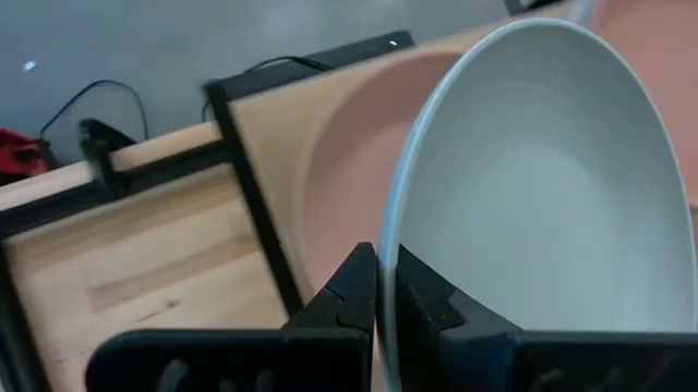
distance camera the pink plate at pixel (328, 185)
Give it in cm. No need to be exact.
Approx. 22 cm.
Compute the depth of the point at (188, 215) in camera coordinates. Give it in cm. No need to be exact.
Approx. 34 cm.
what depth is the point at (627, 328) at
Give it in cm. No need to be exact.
Approx. 16 cm.
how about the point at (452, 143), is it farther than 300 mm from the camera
No.
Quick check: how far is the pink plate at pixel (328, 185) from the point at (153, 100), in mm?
Approx. 1196 mm.
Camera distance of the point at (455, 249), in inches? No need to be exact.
Approx. 5 in.
